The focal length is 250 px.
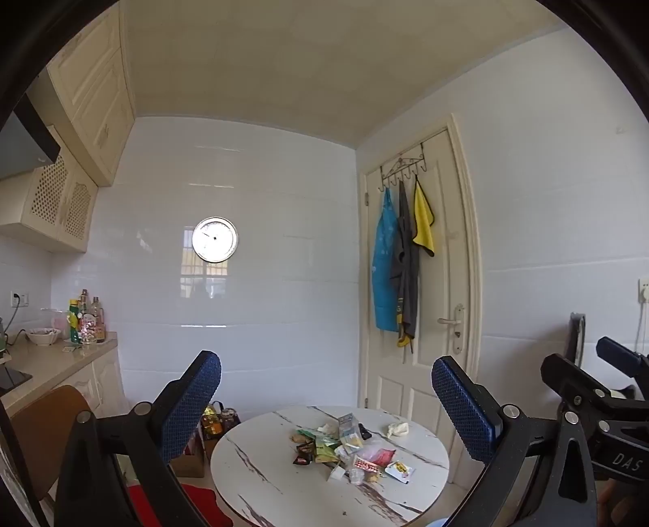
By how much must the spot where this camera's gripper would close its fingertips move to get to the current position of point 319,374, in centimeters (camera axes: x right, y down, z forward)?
(-7.3, 63.3, 172.8)

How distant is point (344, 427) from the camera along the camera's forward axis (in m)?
0.580

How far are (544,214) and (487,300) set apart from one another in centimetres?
49.7

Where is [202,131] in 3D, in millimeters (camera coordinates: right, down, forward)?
(-963, -1171, 1554)

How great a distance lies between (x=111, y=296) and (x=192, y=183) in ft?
3.056

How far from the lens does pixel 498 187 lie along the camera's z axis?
1.005 metres

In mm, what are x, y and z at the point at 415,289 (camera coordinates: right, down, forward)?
(502, 27, 1461)

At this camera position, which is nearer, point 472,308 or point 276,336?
point 472,308

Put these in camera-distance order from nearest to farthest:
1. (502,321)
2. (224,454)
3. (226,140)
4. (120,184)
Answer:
1. (224,454)
2. (502,321)
3. (120,184)
4. (226,140)

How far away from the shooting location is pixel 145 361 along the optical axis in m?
1.292

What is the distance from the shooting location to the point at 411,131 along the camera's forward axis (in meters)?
1.564

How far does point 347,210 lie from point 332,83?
1.052 metres

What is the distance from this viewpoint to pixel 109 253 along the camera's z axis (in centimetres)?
122.0

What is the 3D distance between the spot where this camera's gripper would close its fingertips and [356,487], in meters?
0.467

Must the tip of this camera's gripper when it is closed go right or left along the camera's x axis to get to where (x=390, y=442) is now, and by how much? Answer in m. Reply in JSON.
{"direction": "right", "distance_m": 0.160}

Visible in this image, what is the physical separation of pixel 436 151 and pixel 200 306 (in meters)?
1.766

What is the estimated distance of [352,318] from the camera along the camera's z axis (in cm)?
203.2

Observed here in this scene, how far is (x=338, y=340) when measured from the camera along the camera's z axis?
77.02 inches

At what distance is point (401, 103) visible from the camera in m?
1.621

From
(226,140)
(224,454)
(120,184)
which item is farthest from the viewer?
(226,140)

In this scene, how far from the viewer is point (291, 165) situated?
1896mm

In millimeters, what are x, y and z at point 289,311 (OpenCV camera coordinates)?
(-274, 185, 1792)

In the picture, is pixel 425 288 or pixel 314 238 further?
pixel 314 238

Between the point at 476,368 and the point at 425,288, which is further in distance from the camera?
the point at 425,288

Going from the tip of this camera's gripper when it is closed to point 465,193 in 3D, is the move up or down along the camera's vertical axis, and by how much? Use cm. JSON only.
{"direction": "up", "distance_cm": 51.8}

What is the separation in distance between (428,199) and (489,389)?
3.703ft

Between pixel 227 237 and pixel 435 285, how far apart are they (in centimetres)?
133.6
